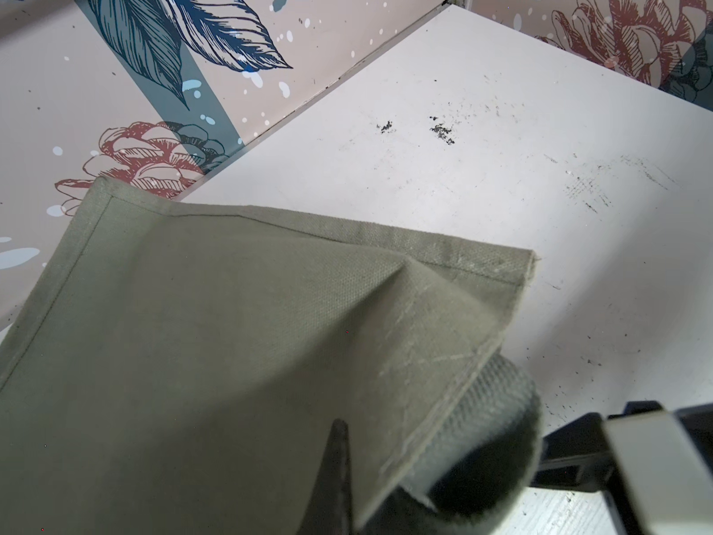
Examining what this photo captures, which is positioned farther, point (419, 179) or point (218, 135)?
point (218, 135)

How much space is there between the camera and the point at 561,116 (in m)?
0.48

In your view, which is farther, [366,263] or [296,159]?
[296,159]

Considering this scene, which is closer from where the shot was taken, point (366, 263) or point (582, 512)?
point (366, 263)

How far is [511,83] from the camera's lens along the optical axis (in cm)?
51.9

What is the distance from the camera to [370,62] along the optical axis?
0.58 meters

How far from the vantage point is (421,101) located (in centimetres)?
52.1

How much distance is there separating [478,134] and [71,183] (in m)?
0.60

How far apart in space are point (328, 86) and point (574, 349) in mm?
568

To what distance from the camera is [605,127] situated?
460 mm

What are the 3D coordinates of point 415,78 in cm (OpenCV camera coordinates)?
(10.8, -32.4, 54.7)

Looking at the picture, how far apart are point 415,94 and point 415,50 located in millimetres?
121

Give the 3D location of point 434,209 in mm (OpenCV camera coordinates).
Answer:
(110, -77, 426)

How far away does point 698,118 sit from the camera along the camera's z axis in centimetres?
44.9

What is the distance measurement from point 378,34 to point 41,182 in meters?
0.61

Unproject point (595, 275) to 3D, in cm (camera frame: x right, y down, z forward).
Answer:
(28.7, 0.9, 36.7)

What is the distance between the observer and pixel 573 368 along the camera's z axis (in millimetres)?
328

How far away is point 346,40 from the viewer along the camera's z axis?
56.4cm

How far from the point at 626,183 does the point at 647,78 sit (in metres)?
0.27

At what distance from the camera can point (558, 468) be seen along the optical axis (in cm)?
18.6

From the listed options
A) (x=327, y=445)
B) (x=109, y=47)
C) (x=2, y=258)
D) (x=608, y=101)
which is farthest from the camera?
(x=608, y=101)

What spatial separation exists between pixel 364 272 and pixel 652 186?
501 mm

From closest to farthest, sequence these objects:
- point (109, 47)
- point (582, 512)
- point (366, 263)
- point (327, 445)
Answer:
1. point (327, 445)
2. point (366, 263)
3. point (582, 512)
4. point (109, 47)
